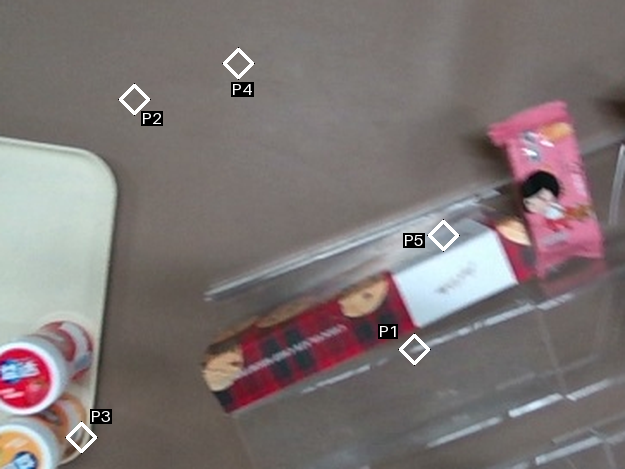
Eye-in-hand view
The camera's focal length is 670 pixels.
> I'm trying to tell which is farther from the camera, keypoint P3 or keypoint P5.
Keypoint P3.
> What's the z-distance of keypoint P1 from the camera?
549 millimeters.
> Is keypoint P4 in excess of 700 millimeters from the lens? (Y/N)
N.
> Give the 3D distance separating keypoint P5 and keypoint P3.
344 millimeters.
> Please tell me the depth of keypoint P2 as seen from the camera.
545 millimeters.
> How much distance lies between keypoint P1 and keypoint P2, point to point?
306 millimeters.
